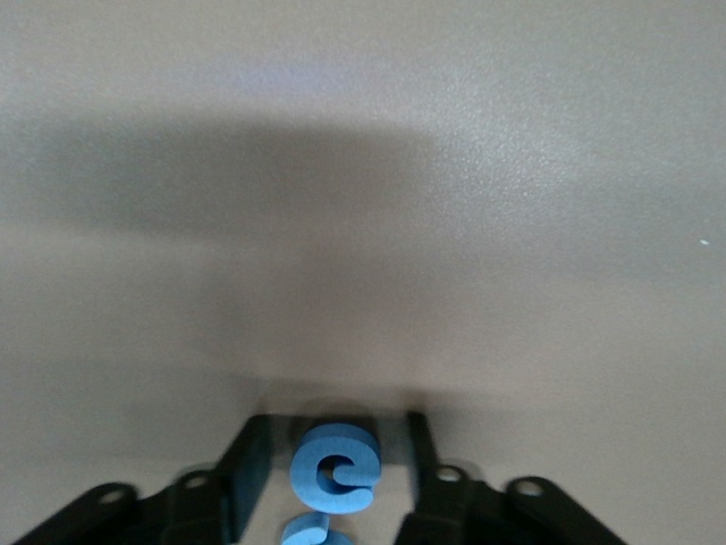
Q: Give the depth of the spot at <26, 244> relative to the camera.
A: 0.133 metres.
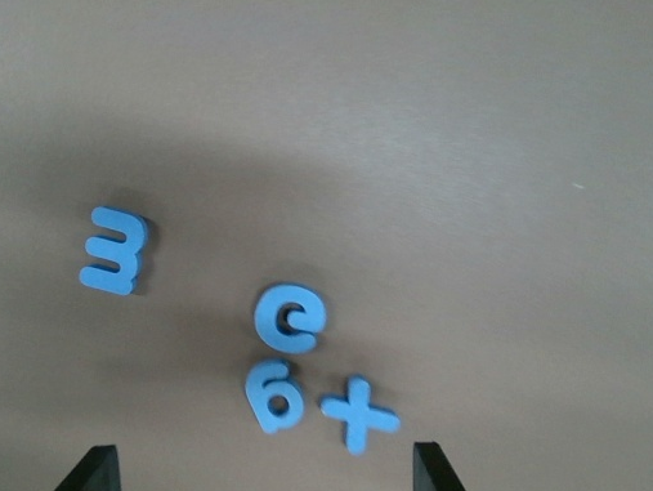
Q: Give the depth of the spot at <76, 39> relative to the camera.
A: 0.209 metres.
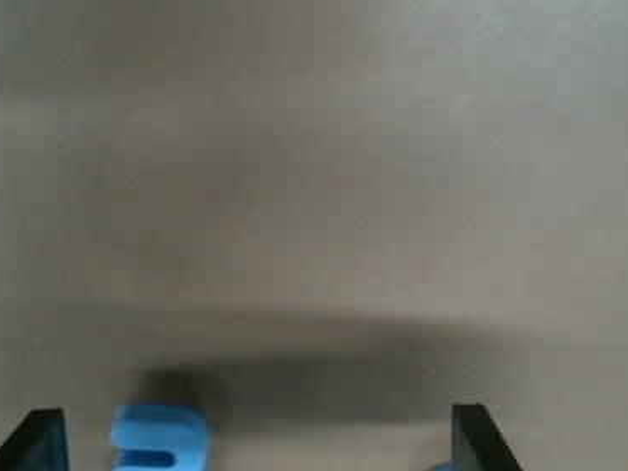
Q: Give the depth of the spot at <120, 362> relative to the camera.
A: 0.174 metres.
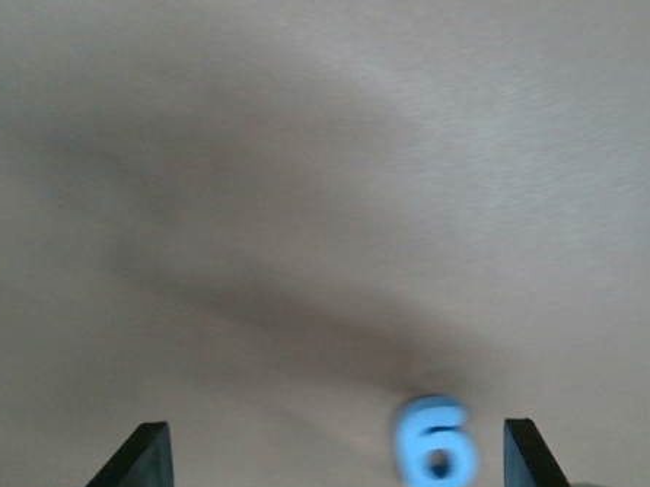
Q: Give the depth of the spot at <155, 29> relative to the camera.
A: 0.167 metres.
